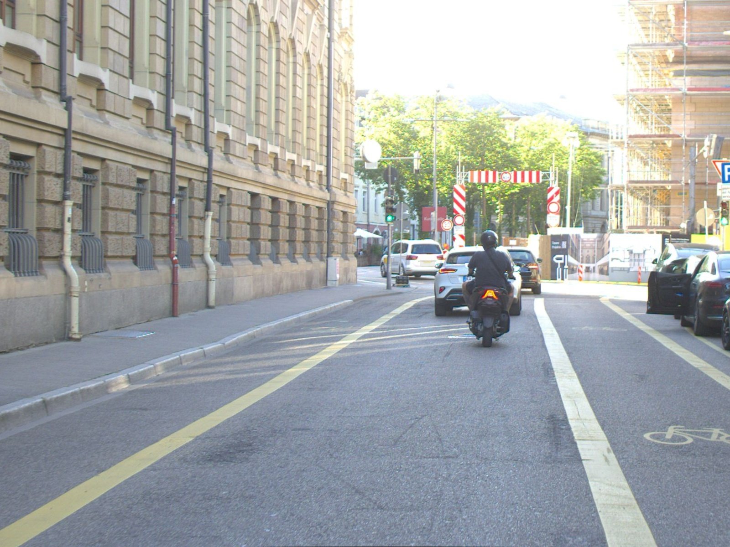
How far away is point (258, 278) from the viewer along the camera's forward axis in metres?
38.2

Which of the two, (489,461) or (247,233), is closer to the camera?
(489,461)

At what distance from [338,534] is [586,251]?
57485mm

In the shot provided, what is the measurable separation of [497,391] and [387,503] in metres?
7.07

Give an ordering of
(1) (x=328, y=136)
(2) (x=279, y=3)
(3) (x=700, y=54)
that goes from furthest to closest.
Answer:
(3) (x=700, y=54)
(1) (x=328, y=136)
(2) (x=279, y=3)

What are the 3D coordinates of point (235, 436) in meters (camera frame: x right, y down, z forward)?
(-1.03, 1.29, 12.45)

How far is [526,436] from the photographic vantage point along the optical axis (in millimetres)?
12257

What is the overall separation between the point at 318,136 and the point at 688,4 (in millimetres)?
25378

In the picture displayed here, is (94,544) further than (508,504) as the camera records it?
No

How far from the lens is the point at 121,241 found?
2537 cm

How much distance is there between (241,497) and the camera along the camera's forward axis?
9280 millimetres

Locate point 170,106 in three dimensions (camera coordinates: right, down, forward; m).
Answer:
(-3.59, -3.07, 28.91)

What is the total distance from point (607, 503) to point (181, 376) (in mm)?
9884

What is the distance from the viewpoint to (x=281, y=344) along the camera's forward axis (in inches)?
938

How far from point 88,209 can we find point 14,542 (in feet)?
51.1

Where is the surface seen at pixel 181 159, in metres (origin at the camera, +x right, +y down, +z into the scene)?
(-3.46, -2.14, 29.57)

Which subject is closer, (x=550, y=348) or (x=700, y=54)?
(x=550, y=348)

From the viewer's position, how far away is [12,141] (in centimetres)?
1963

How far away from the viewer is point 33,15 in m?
21.7

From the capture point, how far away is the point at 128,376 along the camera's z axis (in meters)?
17.7

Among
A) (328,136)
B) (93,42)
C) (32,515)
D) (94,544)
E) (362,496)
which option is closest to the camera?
(94,544)

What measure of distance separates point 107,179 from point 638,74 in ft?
158

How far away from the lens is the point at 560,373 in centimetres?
1841
